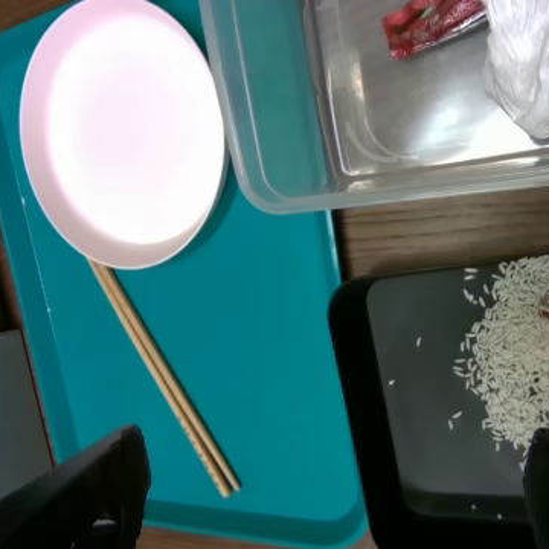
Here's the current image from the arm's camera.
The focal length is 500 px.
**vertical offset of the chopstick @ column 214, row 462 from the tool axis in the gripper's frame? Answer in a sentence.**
The TCP, moving up or down in the gripper frame to center on the chopstick @ column 214, row 462, needs to go 0.227 metres down.

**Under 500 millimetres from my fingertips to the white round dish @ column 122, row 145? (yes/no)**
Yes.

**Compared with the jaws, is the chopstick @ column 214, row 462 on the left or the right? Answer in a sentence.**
From the hand's current position, the chopstick @ column 214, row 462 is to the left.

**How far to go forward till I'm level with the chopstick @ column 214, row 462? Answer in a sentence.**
The approach depth from the fingertips to the chopstick @ column 214, row 462 is about 0.219 metres.

